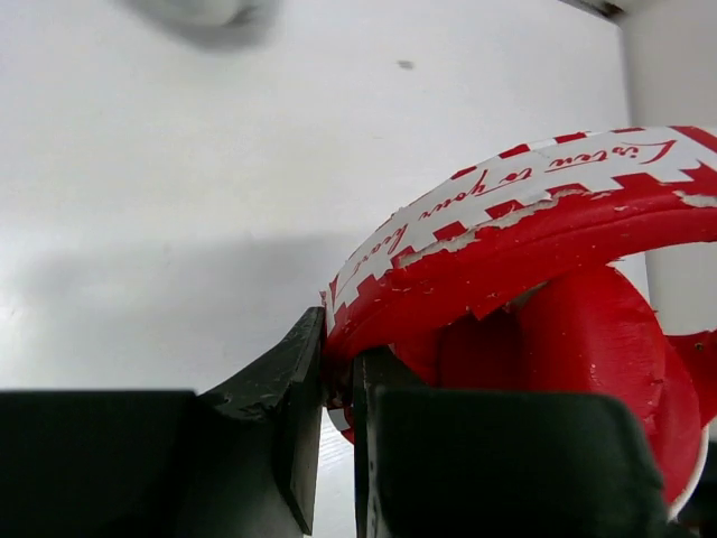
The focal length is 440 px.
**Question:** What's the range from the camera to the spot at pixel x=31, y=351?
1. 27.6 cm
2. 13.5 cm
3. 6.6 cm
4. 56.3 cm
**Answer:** 1.

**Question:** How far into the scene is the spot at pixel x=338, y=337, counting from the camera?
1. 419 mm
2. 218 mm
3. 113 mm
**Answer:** 3.

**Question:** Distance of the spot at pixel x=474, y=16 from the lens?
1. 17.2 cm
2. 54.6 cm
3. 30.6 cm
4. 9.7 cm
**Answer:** 2.

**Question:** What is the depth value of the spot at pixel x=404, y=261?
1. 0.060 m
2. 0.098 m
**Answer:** 2.

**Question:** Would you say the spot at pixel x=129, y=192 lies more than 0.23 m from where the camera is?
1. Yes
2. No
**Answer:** 1.

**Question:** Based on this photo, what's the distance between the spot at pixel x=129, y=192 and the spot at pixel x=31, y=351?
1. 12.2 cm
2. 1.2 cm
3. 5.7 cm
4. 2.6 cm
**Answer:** 1.

